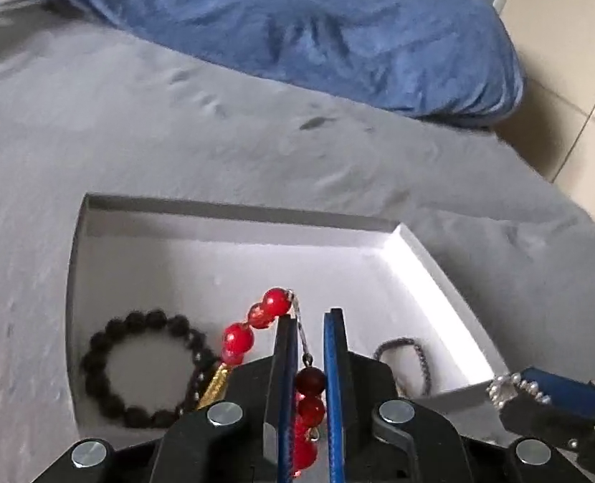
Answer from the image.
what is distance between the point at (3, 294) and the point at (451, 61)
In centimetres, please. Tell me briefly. roughly 102.5 centimeters
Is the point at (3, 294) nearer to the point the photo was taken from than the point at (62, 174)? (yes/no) Yes
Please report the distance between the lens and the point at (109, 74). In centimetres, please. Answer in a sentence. That's 58.5 centimeters.
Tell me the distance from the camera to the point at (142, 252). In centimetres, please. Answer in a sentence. It's 32.3 centimeters away.
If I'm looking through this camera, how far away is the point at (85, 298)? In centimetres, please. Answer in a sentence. I'd say 26.7 centimeters.
